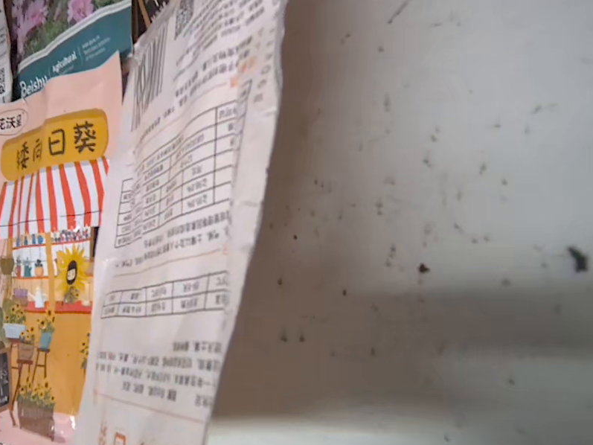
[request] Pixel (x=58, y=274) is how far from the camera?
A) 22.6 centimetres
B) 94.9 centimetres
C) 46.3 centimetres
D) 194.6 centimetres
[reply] A
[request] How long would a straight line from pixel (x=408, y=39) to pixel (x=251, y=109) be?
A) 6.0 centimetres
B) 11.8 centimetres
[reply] A
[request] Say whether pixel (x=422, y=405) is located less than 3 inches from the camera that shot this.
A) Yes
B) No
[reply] B
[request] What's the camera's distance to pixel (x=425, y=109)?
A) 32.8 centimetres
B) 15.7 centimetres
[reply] B
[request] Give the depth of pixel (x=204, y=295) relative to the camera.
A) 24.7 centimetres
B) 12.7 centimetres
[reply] B
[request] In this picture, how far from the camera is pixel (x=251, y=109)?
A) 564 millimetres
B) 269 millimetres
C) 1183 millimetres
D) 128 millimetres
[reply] D
